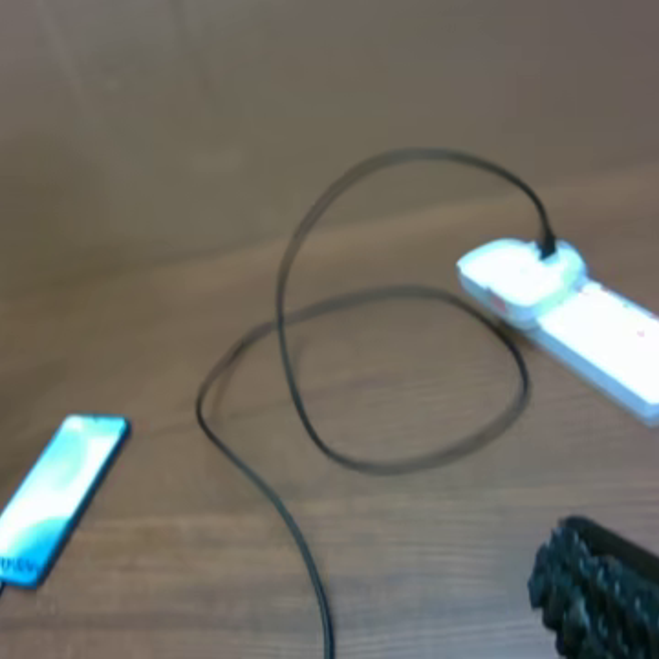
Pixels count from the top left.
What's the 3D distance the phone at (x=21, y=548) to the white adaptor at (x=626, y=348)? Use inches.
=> 18.3 inches
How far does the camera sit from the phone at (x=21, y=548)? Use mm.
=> 458 millimetres
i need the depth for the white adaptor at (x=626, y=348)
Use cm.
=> 40.0 centimetres
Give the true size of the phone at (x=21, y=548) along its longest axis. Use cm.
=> 15.5 centimetres
